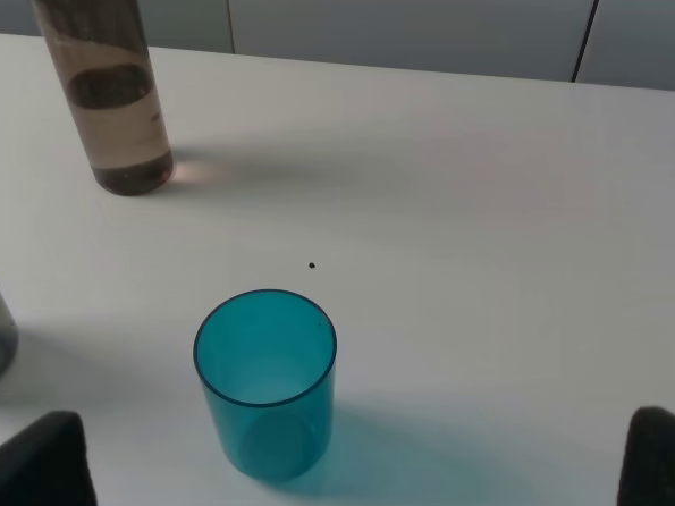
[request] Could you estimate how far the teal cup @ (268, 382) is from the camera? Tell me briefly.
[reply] Its depth is about 41.2 cm.
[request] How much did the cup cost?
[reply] Can't tell from the photo
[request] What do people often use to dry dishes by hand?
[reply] A dish towel
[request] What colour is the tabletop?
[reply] White
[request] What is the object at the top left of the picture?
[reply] A tall, clear brownish container
